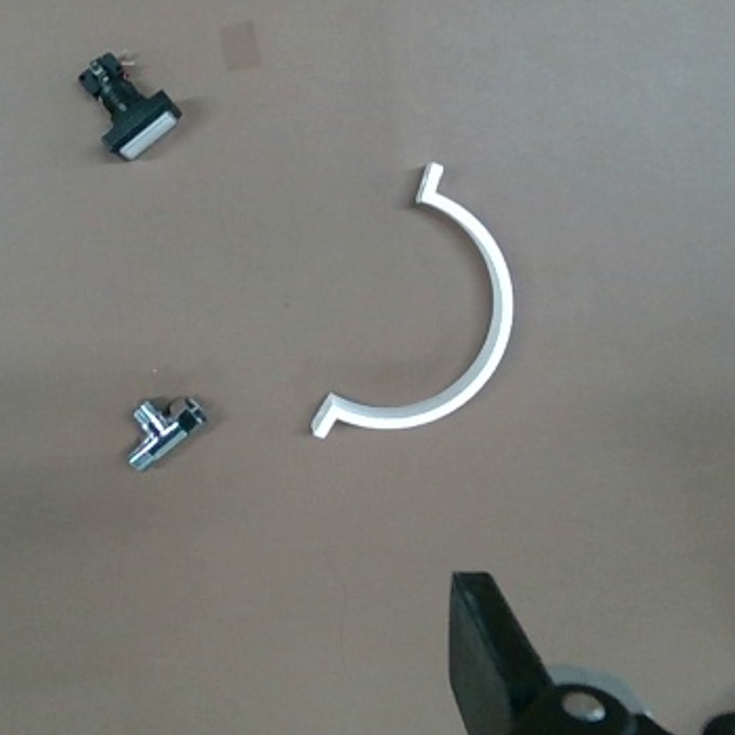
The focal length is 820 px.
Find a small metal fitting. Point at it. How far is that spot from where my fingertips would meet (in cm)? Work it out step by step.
Where the fingertips would meet: pixel (215, 596), depth ~ 16.4 cm
Small metal fitting: pixel (169, 427), depth ~ 54.1 cm
Forward = object depth - fingertip depth = 54.1 - 16.4 = 37.7 cm
Right of the fingertips ~ -5.5 cm
Down from the fingertips ~ 3.0 cm
Total distance = sqrt(forward**2 + right**2 + down**2) = sqrt(37.7**2 + (-5.5)**2 + 3.0**2) = 38.2 cm
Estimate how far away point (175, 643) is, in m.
0.573
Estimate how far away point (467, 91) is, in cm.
53.3
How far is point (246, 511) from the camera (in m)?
0.563
